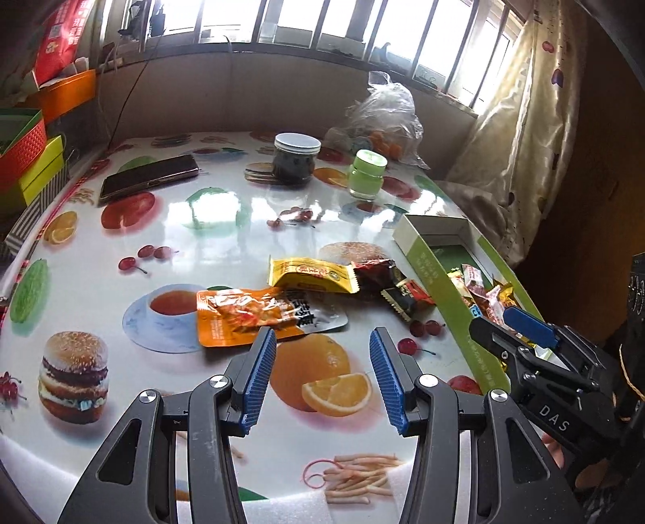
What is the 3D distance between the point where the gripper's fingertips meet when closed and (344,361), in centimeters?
7.1

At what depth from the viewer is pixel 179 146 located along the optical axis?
0.388 m

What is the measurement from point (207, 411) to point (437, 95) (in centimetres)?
83.3

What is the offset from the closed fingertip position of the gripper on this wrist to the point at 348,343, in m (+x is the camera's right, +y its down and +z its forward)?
(0.023, 0.026, 0.069)

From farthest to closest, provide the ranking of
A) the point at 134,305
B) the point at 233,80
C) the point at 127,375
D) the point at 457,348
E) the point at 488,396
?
the point at 233,80 → the point at 457,348 → the point at 134,305 → the point at 127,375 → the point at 488,396

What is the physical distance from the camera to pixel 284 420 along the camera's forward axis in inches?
5.81

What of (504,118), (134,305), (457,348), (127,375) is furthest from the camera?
(504,118)

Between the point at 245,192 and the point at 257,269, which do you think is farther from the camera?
the point at 245,192

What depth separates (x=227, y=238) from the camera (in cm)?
24.9

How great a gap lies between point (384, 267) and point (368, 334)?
70 mm

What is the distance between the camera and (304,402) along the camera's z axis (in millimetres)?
159

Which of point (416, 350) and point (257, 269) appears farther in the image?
point (257, 269)

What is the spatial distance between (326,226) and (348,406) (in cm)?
20.6

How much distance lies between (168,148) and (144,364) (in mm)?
424

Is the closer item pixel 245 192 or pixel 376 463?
pixel 376 463

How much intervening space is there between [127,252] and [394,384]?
26.8 centimetres

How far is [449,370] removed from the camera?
19.9 centimetres

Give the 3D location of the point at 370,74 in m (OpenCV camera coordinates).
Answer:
(0.105, -0.415, 0.394)

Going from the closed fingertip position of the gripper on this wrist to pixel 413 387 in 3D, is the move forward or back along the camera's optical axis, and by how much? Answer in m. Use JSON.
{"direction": "back", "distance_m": 0.057}

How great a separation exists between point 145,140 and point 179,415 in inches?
22.88

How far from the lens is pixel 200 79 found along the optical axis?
1.255ft

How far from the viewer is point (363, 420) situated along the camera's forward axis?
0.517 feet

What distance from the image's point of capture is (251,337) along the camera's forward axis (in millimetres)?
179

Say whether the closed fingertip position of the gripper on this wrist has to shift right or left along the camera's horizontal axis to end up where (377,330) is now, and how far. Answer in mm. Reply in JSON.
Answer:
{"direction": "right", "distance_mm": 27}

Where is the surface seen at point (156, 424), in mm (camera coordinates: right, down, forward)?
(-50, 47, 53)

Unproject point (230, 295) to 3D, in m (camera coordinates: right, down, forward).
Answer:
(-0.076, 0.021, 0.198)

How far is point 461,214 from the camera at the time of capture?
0.424 m
